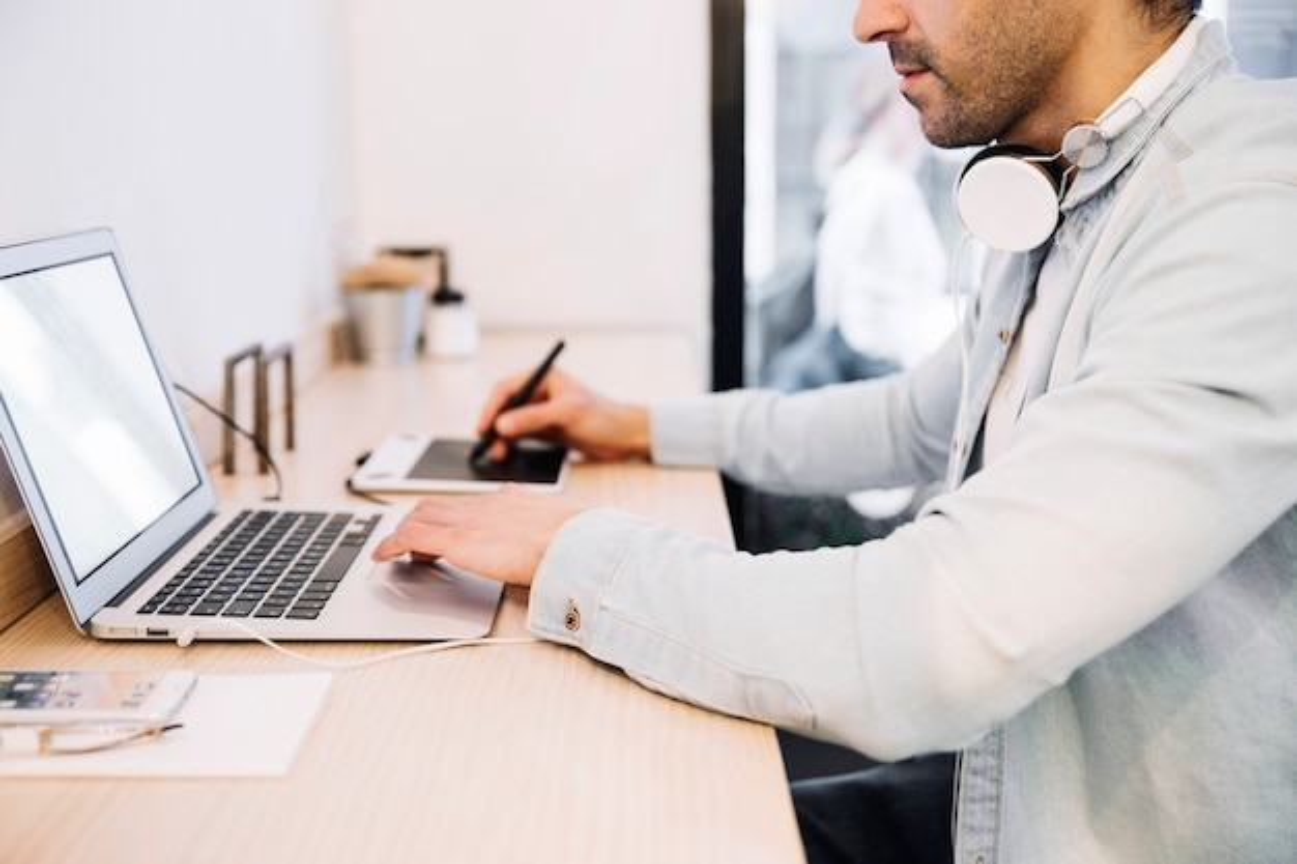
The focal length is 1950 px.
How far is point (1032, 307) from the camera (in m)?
1.287
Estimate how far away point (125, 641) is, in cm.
112.3
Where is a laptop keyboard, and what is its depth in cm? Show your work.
Position in the image: (266, 566)
Edges: (141, 608), (376, 525)
Size in pixels = sqrt((376 - 141)^2 + (608 - 525)^2) = 249 px
True size ≈ 15.3 cm
Depth = focal length * true size / size in pixels = 1950 * 15.3 / 249 = 119.8 cm
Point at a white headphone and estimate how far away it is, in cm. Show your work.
Position in the image: (1039, 179)
Edges: (970, 233), (1200, 27)
Size in pixels = sqrt((1200 - 970)^2 + (233 - 27)^2) = 309 px
True size ≈ 19.1 cm
Depth = focal length * true size / size in pixels = 1950 * 19.1 / 309 = 120.5 cm
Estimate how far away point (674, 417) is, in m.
1.505
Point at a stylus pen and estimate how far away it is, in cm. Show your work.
Position in the image: (514, 402)
Edges: (469, 461), (562, 340)
Size in pixels = sqrt((562 - 469)^2 + (461 - 340)^2) = 153 px
True size ≈ 11.6 cm
Depth = focal length * true size / size in pixels = 1950 * 11.6 / 153 = 147.8 cm
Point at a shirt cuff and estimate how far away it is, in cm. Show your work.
Position in the image: (579, 574)
Edges: (545, 637), (614, 510)
Size in pixels = sqrt((614 - 545)^2 + (637 - 510)^2) = 145 px
True size ≈ 8.1 cm
Depth = focal length * true size / size in pixels = 1950 * 8.1 / 145 = 108.9 cm
